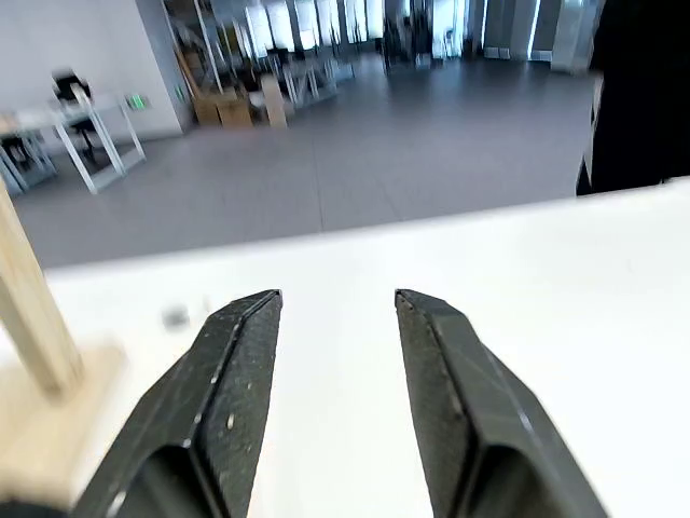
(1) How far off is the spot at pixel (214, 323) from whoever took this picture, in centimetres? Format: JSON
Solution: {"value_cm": 7.4}
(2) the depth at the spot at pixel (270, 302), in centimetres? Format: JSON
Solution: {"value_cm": 8.6}
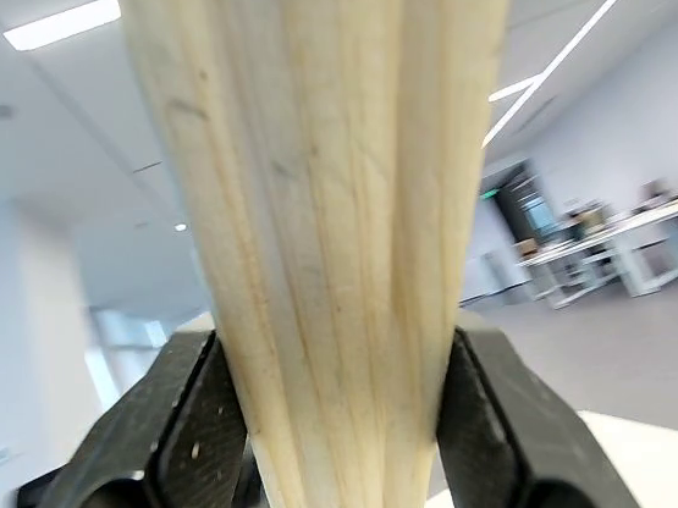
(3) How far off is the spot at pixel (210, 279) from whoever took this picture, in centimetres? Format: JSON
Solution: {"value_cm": 6.5}
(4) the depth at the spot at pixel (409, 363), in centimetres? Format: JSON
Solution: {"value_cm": 6.9}
